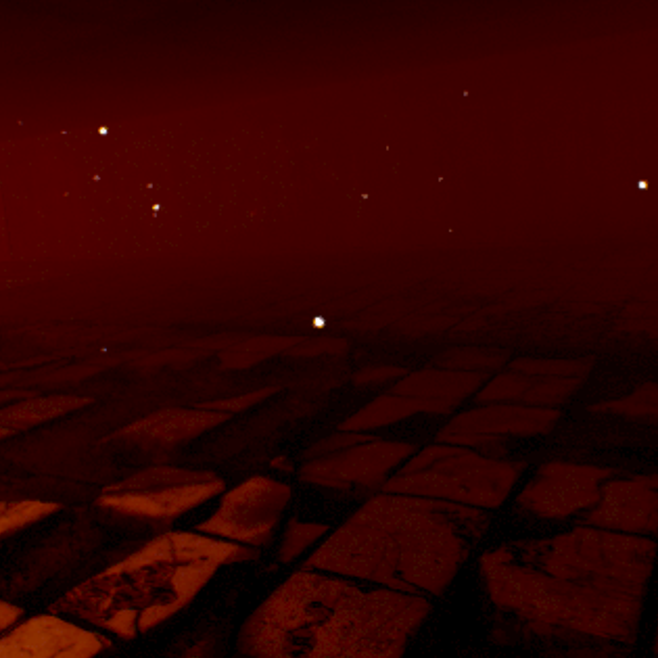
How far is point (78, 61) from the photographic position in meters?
6.86

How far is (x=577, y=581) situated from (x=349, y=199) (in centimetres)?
897

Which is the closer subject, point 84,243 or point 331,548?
point 331,548

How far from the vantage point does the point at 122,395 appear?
187 inches

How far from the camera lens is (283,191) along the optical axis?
11.2 meters

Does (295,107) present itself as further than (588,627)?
Yes

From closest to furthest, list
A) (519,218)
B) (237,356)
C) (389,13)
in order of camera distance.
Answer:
(237,356) → (389,13) → (519,218)

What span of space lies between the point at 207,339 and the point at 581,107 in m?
5.87

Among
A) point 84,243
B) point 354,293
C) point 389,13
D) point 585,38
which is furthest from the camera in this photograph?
point 84,243

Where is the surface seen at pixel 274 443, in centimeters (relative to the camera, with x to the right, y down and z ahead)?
(-27, 58, 357)

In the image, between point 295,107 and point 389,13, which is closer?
point 389,13

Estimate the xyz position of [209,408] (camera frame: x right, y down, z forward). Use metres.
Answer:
(-0.68, 0.44, 4.04)

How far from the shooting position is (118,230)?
13.6m

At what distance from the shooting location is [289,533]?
103 inches

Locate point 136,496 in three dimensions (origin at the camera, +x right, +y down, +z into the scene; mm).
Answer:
(-805, 693, 2995)

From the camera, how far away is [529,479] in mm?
2899

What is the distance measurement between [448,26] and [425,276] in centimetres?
271

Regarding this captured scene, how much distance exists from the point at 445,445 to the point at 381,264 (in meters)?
5.90

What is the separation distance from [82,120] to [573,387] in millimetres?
10817

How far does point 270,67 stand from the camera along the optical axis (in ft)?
26.8

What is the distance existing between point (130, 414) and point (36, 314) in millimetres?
4180

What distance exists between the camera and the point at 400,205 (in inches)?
399

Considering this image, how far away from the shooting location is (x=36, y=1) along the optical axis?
4849 millimetres
